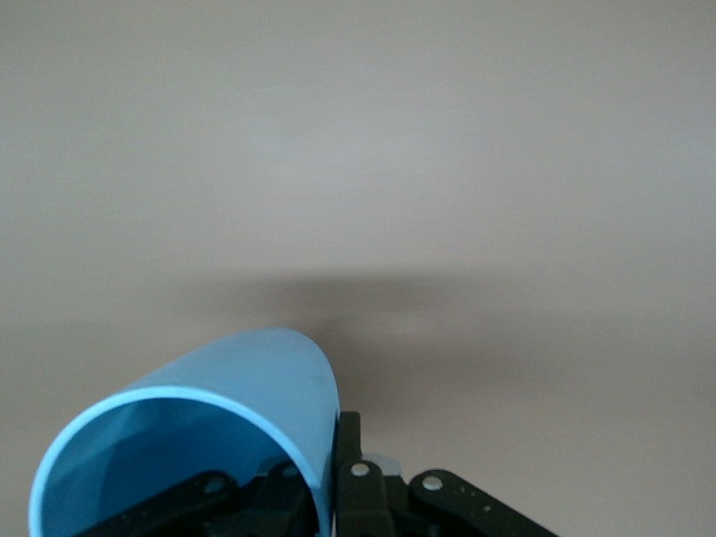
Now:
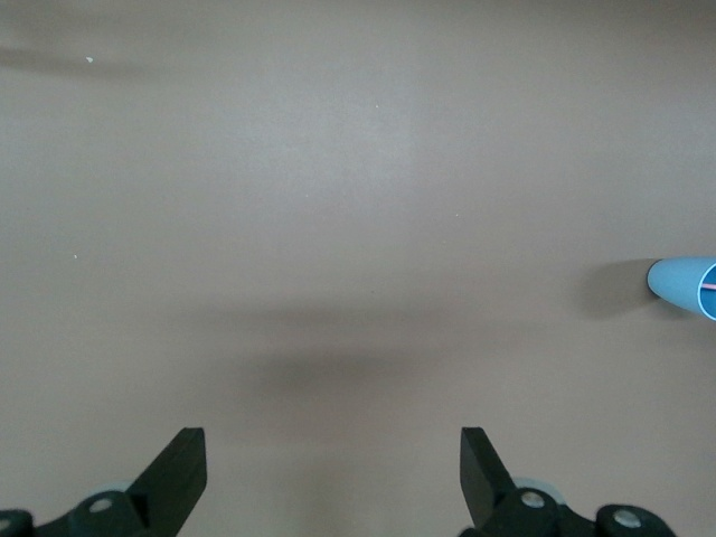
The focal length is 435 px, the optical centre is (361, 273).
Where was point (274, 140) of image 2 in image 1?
[86, 172]
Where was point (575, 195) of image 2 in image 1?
[660, 255]
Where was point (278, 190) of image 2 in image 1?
[101, 264]
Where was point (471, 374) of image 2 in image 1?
out of view
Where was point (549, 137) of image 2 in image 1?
[612, 148]
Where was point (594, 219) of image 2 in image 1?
[696, 298]
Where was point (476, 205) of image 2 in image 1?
[473, 279]
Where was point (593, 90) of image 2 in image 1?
[699, 54]
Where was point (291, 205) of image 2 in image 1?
[128, 289]
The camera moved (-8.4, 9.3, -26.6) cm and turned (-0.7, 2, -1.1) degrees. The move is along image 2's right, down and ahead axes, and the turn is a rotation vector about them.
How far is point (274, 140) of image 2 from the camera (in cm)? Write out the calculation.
In image 1: (86, 172)
Lens distortion: small
With the camera's turn undone = (86, 172) rotated by (0.7, -2, 1.1) degrees = (65, 158)
Shift in x = 65 - 274 = -209 px
Pixels from centre = 65 - 361 = -296 px
Depth = (focal length * move right - pixels from centre * move ahead) / shift = (435 * (-8.4) - (-296) * (-26.6)) / (-209) = (-3654 - 7873.6) / (-209) = -11527.6 / (-209) = 55.2 cm
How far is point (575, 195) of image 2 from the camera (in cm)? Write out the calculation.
In image 1: (660, 255)
Lens distortion: small
With the camera's turn undone = (660, 255) rotated by (0.7, -2, 1.1) degrees = (639, 256)
Shift in x = 639 - 575 = 64 px
Pixels from centre = 639 - 361 = 278 px
Depth = (focal length * move right - pixels from centre * move ahead) / shift = (435 * (-8.4) - 278 * (-26.6)) / 64 = (-3654 - (-7394.8)) / 64 = 3740.8 / 64 = 58.5 cm
